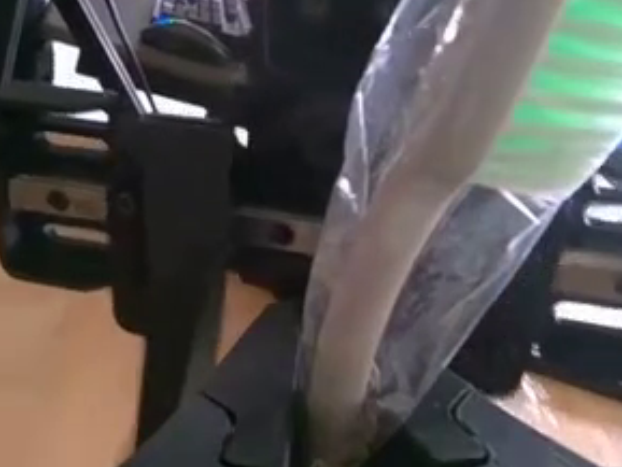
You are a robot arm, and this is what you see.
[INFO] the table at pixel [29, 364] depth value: 45 cm
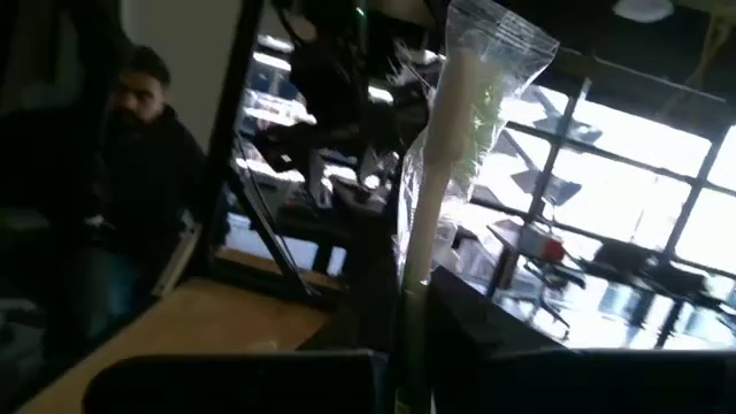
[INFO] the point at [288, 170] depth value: 39 cm
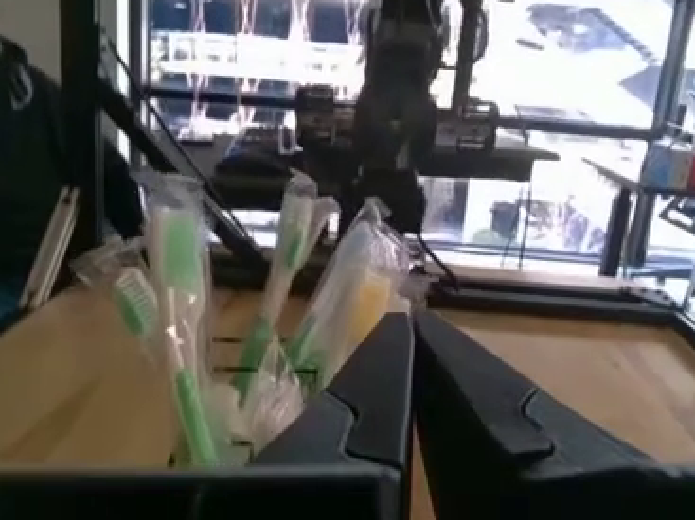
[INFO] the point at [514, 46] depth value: 347 cm
